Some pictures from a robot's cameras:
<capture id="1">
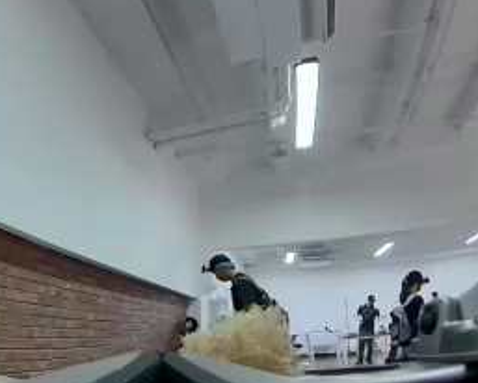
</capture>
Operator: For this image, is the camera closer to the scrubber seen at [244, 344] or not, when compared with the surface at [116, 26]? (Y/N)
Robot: Y
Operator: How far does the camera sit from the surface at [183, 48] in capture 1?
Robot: ~2.45 m
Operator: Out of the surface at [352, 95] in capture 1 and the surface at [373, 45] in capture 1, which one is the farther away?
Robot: the surface at [352, 95] in capture 1
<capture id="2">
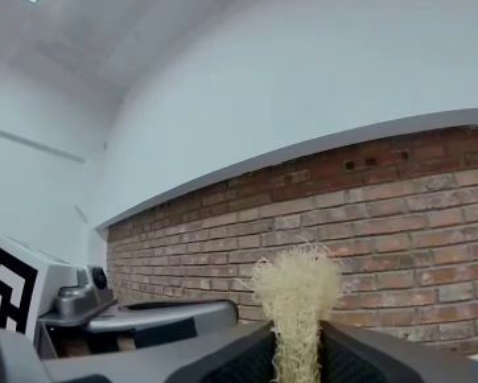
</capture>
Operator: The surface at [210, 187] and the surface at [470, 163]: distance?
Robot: ~1.12 m
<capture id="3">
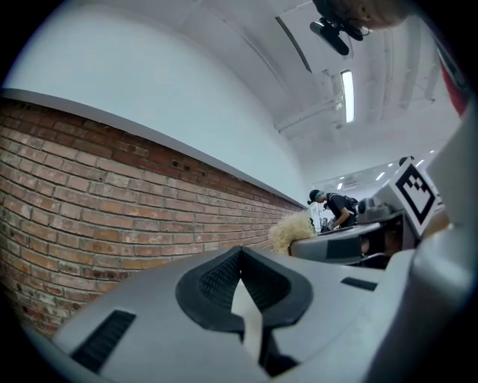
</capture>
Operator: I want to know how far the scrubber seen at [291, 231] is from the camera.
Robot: ~0.12 m
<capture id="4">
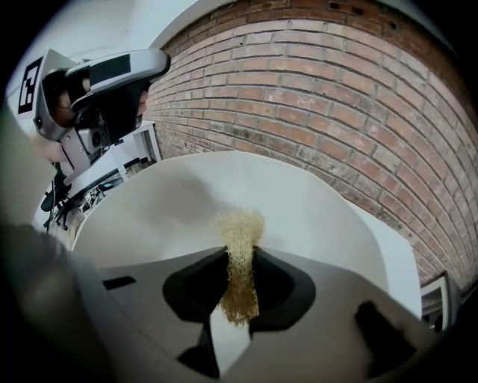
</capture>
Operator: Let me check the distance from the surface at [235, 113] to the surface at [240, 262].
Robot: ~0.56 m
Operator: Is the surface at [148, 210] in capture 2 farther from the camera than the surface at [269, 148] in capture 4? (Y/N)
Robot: Y
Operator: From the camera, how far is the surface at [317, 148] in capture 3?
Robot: ~2.90 m
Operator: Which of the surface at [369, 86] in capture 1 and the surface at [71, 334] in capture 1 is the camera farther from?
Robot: the surface at [369, 86] in capture 1
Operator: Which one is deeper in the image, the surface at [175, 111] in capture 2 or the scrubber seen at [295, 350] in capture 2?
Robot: the surface at [175, 111] in capture 2
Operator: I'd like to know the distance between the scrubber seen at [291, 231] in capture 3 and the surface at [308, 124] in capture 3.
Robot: ~3.05 m
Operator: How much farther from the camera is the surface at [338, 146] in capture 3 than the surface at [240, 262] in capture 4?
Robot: 2.42 m
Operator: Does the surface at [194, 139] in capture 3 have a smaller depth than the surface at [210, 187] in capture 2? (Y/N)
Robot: Y
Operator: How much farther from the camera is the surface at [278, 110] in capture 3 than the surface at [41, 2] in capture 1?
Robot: 0.70 m
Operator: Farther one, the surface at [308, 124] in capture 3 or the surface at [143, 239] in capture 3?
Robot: the surface at [308, 124] in capture 3
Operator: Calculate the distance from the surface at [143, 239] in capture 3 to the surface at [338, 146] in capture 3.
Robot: ~4.19 m
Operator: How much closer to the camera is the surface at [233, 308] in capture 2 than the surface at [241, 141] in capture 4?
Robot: 0.38 m
